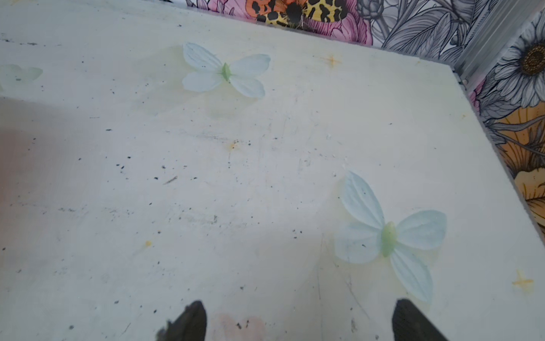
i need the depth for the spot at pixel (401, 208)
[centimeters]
22.8 cm
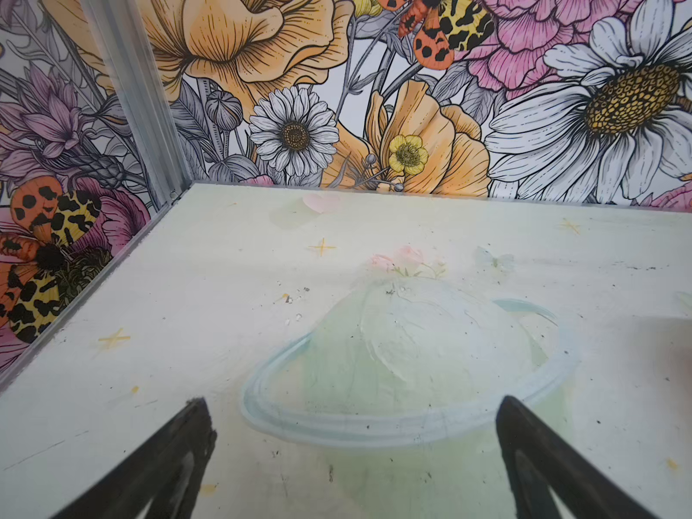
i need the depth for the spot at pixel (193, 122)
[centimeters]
42.6 cm
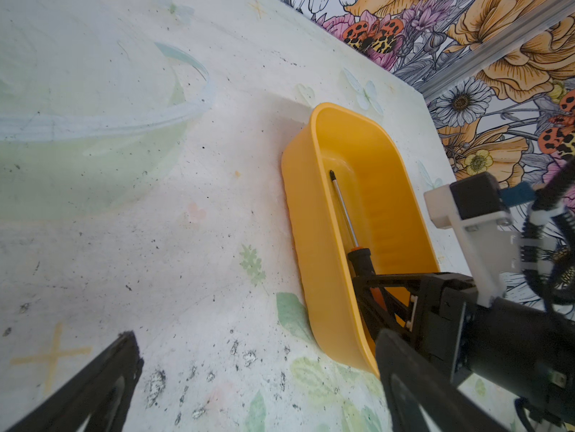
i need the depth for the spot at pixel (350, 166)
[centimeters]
36.3 cm
